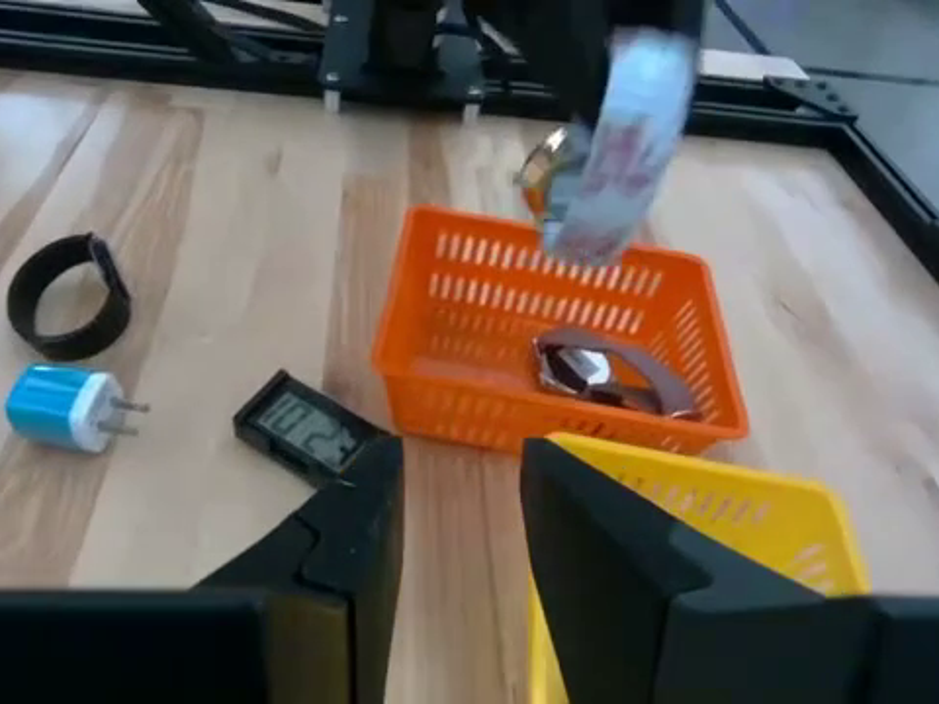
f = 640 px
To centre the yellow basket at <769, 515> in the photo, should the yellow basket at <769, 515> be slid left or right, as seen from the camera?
left
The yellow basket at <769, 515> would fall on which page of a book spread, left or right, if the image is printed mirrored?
left
